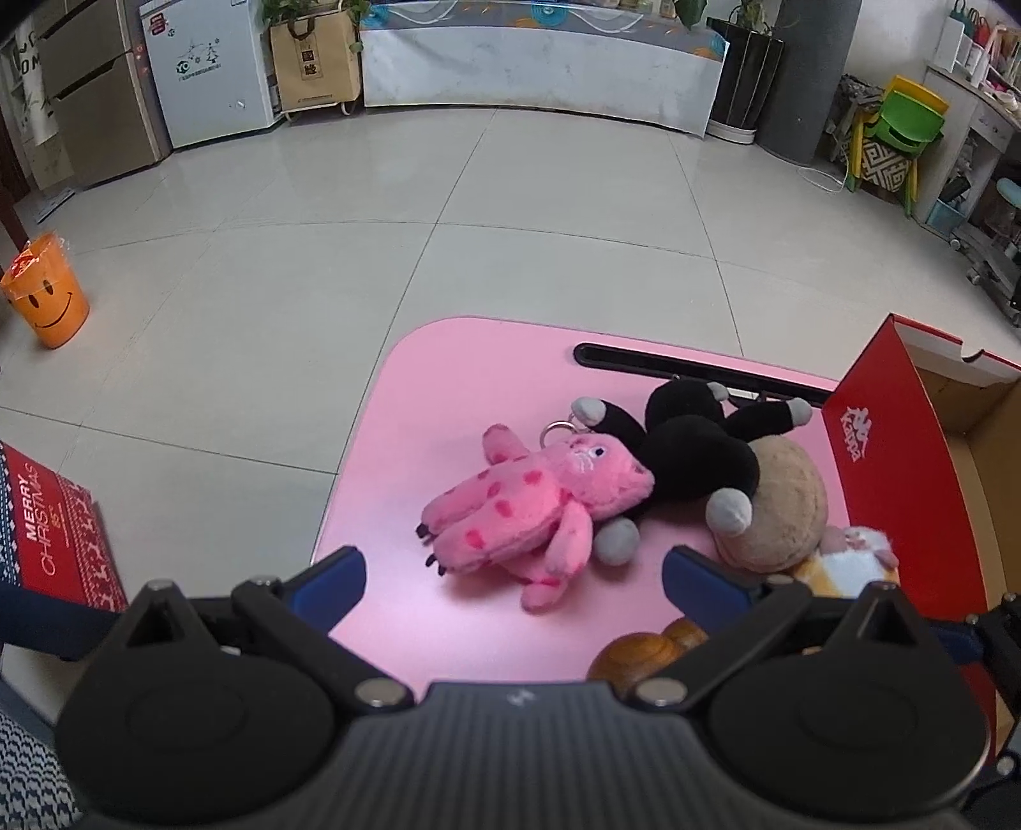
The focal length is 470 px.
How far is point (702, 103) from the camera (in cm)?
126.7
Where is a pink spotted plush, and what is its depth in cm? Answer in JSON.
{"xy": [526, 514], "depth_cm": 24.8}
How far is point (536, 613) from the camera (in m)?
0.269
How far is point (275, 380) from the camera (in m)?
0.693
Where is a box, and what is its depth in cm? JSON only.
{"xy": [313, 59], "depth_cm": 111.2}
